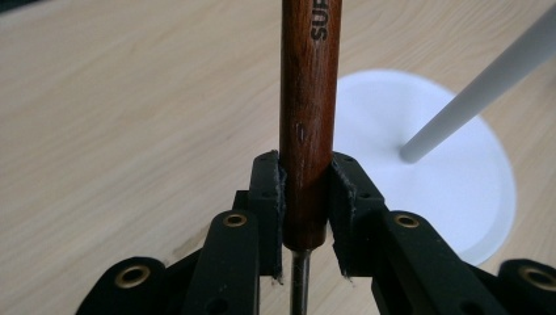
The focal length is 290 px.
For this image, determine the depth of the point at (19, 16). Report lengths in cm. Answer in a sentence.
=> The range from the camera to the point at (19, 16) is 30.1 cm.
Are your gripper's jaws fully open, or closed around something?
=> Closed around something
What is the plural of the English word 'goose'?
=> Geese
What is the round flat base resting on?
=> A light wood surface
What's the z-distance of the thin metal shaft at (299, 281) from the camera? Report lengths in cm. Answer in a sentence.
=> Along the camera's viewing axis, the thin metal shaft at (299, 281) is 10.3 cm out.
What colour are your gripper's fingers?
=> Black
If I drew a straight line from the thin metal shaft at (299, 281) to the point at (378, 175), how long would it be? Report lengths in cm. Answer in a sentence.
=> Measured point to point, the thin metal shaft at (299, 281) and the point at (378, 175) are 18.1 cm apart.
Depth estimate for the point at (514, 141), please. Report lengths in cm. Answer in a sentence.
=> The range from the camera to the point at (514, 141) is 31.3 cm.
